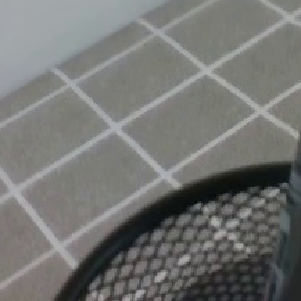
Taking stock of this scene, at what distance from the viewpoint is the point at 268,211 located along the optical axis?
182mm

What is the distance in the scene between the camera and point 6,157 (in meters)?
0.356

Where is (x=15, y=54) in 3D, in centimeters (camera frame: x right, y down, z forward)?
(-6.1, -4.3, 38.2)

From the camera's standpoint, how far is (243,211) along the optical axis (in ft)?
0.598

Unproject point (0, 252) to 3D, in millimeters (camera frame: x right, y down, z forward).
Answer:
(-55, 37, 320)

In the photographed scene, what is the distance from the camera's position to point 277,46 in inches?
14.20

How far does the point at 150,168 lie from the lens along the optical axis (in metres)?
0.329

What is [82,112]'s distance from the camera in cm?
36.4

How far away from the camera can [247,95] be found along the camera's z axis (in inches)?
13.57

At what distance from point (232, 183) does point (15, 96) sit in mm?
222

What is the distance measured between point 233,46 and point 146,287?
0.207 m

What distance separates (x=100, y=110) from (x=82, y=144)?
0.021m

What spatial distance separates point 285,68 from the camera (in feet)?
1.146

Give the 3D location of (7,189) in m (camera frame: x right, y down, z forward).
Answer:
(-0.057, 0.015, 0.343)

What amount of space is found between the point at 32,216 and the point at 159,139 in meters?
0.058

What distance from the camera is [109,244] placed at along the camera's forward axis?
17.4cm

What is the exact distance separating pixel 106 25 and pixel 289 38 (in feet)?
0.295
